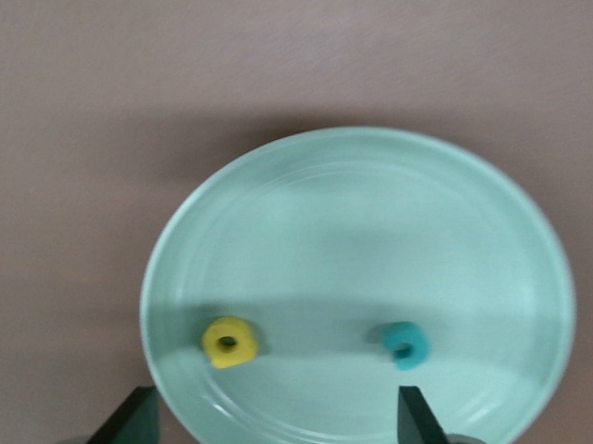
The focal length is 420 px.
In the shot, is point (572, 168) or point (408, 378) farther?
point (408, 378)

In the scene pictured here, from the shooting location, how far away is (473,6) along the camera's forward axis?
17.0cm

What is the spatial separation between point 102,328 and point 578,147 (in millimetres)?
254

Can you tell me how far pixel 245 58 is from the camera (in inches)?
7.12

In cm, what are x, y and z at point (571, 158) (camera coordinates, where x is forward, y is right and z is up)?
(18.4, 12.4, 2.8)

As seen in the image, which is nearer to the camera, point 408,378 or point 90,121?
point 90,121

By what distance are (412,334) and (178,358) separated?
0.385 feet

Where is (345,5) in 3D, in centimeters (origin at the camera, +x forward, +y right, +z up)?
(17.3, 2.0, 8.9)

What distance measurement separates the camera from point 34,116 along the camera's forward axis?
19.4 centimetres

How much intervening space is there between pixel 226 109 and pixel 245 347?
4.57 inches

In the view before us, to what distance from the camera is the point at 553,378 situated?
18.8 cm

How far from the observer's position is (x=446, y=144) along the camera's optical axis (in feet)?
0.530

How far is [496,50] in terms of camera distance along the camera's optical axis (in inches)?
6.83

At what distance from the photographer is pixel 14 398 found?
244mm

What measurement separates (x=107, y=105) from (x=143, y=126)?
1.8cm

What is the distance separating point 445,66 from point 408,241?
78 millimetres

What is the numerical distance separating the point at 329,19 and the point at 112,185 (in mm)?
125

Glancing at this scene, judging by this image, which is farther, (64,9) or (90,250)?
(90,250)

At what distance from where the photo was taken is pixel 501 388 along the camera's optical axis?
0.203 metres

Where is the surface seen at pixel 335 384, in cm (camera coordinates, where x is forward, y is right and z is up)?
(21.8, 2.1, -8.7)

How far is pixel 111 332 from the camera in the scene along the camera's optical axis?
226mm
